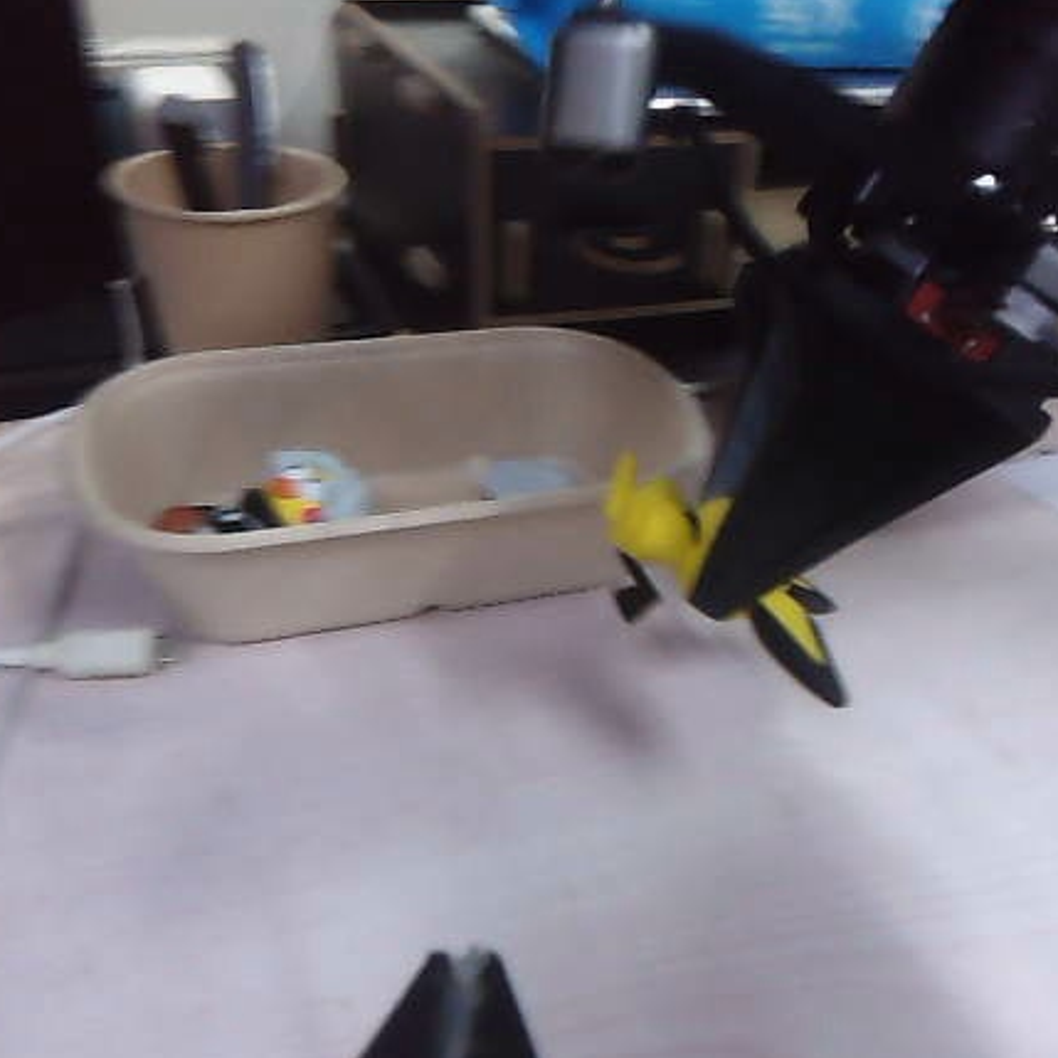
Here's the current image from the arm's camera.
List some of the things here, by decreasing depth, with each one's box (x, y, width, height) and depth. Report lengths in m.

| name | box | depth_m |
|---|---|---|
| black pen | [232, 42, 44, 165] | 0.400 |
| beige plastic bin | [69, 328, 641, 313] | 0.391 |
| beige pen cup | [104, 146, 244, 207] | 0.371 |
| small colorful toy | [261, 449, 109, 76] | 0.340 |
| black pen | [160, 99, 59, 113] | 0.328 |

